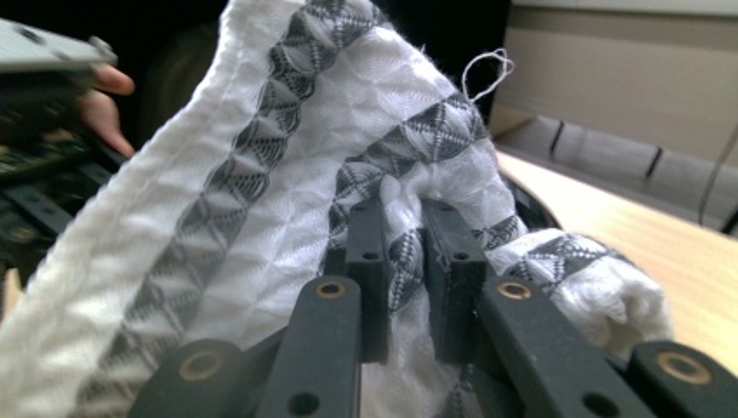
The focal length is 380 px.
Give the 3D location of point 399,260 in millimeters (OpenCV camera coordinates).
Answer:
(8, 13, 92)

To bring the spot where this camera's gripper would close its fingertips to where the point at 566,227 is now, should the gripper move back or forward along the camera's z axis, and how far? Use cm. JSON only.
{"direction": "forward", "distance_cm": 29.4}

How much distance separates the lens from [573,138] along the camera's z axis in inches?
75.89

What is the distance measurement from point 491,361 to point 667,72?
63.82 inches

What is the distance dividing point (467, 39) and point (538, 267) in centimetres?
125.5

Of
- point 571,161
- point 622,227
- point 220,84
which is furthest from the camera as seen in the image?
point 571,161

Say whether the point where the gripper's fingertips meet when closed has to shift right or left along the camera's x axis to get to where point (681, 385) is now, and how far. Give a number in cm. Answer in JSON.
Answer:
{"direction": "right", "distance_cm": 3.3}

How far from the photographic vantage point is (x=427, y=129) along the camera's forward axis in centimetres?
10.3

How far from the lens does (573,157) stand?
69.77 inches

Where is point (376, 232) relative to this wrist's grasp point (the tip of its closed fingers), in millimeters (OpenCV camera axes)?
(-7, -1, -26)

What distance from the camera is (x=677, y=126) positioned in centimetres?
130.3

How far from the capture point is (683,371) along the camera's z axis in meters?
0.05

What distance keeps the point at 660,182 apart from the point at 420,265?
186.5 cm

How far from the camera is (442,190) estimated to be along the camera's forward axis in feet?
0.34

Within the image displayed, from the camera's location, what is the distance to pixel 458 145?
0.332 feet

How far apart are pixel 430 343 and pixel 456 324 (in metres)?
0.01

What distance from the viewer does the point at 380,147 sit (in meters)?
0.11

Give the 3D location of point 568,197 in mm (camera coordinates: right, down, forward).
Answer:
(240, -13, 452)

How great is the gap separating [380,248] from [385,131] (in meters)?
0.04

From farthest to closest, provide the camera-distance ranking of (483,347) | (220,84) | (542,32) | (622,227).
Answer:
(542,32) → (622,227) → (220,84) → (483,347)

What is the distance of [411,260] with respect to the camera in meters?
0.09

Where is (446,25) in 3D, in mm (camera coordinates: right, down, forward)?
(229, -538, 1108)

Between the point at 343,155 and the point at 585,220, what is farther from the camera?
the point at 585,220

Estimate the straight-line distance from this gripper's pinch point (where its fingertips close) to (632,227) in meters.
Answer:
0.39

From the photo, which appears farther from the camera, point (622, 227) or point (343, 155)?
point (622, 227)

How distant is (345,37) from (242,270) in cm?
6.8
